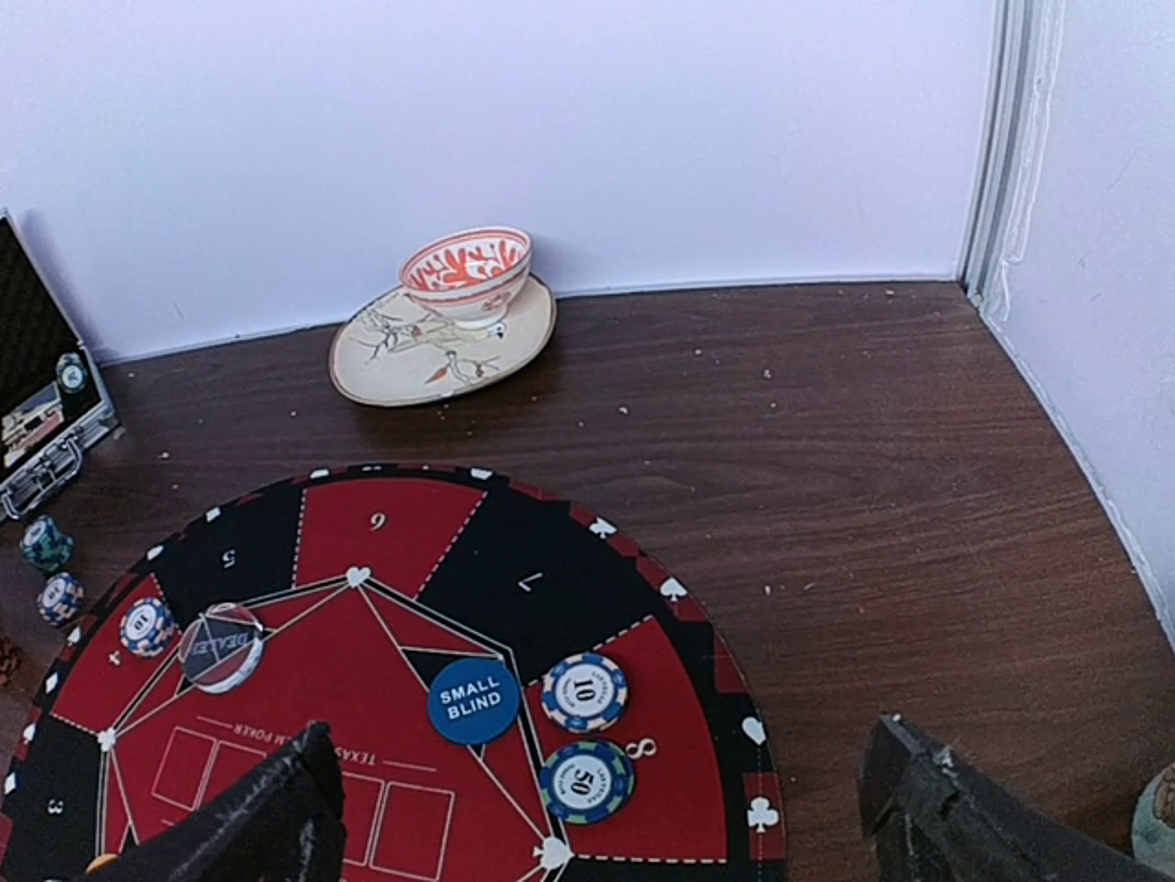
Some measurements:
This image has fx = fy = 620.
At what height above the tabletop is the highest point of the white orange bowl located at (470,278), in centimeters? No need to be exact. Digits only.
7
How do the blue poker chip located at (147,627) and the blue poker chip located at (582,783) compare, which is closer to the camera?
blue poker chip located at (582,783)
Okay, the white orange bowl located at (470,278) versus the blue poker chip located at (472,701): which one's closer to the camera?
blue poker chip
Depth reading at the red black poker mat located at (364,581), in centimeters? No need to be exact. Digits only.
35
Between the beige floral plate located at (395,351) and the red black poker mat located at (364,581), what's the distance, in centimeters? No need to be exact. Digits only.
23
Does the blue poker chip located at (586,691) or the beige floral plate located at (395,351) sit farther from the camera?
beige floral plate
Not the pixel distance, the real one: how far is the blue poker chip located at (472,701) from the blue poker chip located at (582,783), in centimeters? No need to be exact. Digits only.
7
